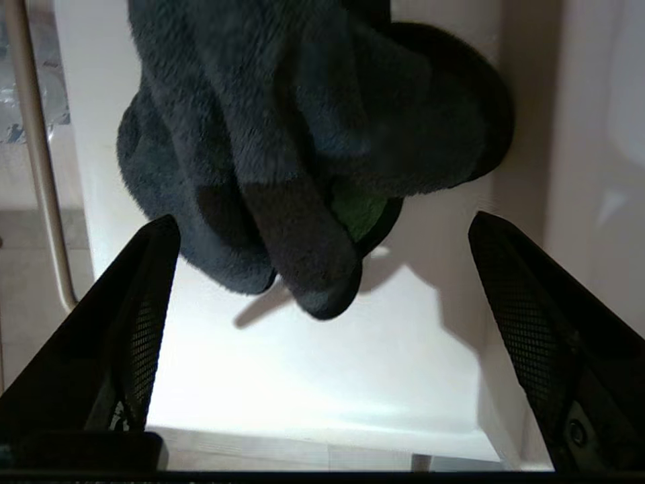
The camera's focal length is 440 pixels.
How far do you reckon the surface at column 292, row 388 is from the surface at column 459, row 265?
~0.109 meters
Depth to the surface at column 417, row 327, please.
~0.224 meters
Is the surface at column 517, row 143 or is the surface at column 398, row 404 the farther one from the camera?
The surface at column 398, row 404
How far is the surface at column 459, row 265 from where the picture was taken?
~0.218 meters
